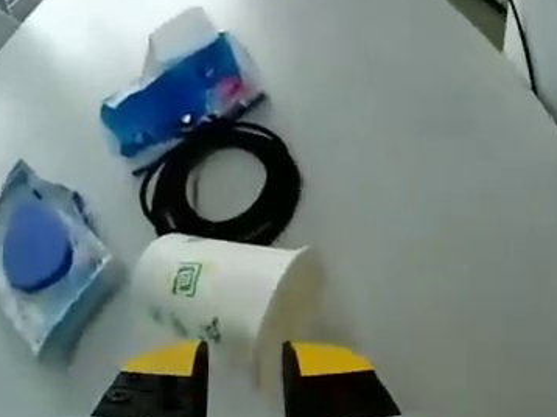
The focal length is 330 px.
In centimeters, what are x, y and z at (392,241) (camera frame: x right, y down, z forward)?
(7.5, 2.3, 20.9)

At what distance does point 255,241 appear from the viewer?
0.231 metres

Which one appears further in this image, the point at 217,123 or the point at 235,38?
the point at 235,38

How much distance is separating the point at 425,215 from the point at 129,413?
0.203 meters

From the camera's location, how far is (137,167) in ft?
1.027

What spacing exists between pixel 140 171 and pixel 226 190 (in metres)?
0.102

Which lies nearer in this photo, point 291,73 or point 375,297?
point 375,297

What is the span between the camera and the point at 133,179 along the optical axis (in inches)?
12.23

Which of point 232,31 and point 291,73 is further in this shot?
point 232,31

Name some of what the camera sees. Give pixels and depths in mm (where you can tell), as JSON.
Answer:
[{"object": "blue floral tissue pack", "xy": [184, 94], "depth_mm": 278}, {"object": "clear flat packet", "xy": [44, 255]}, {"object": "black cable", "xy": [220, 181]}, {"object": "white paper cup", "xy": [223, 290], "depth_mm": 160}]

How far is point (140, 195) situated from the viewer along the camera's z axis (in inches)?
11.37

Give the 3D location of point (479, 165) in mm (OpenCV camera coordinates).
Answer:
(149, -29, 210)

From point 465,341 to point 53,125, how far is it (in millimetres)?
600

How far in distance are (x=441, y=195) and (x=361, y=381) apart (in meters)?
0.167

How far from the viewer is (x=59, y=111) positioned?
46.1cm

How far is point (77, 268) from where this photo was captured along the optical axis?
25.4 centimetres

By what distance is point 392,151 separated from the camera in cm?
23.8

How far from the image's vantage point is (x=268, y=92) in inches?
12.05
